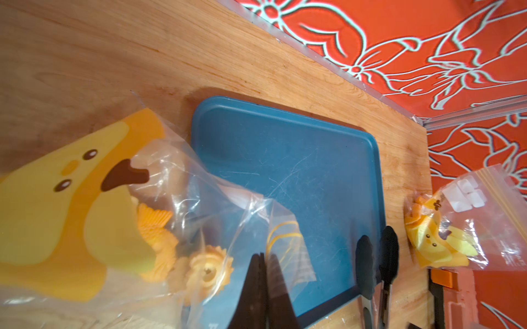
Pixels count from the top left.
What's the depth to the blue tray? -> 12.2in.
